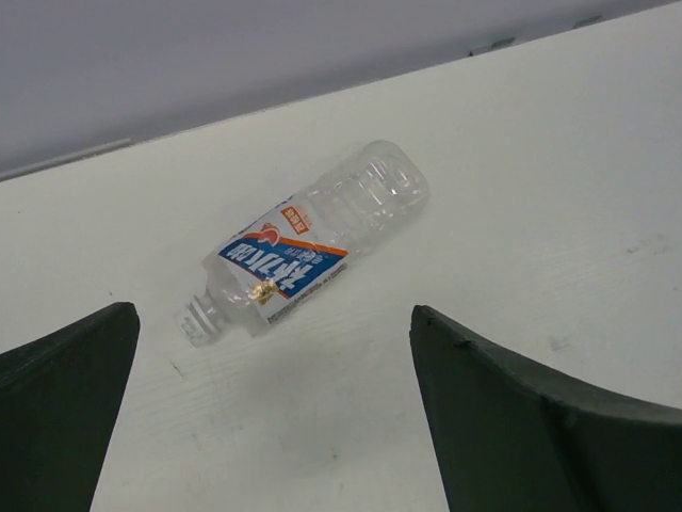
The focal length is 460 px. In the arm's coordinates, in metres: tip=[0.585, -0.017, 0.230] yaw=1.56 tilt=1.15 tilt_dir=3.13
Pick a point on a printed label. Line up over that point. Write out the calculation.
Printed label: pixel (282, 266)
Spot straight below the gripper: (281, 355)
Gap right in the image ≈ 0.001 m
Gap up in the image ≈ 0.053 m
Image right, in the arm's axes = (cos(yaw), sin(yaw)) = (cos(1.56), sin(1.56)) = (0.011, 1.000)
Image up, in the arm's axes = (-sin(yaw), cos(yaw)) = (-1.000, 0.011)
Move = gap right * image right + gap up * image up = 0.001 * (0.011, 1.000) + 0.053 * (-1.000, 0.011) = (-0.053, 0.002) m
Goal = tip + move = (0.585, -0.017) + (-0.053, 0.002) = (0.532, -0.015) m
Distance to move = sqrt((-0.053)^2 + 0.002^2) = 0.053 m
Lined up already (within 0.02 m)? 0.053 >= 0.02, so no
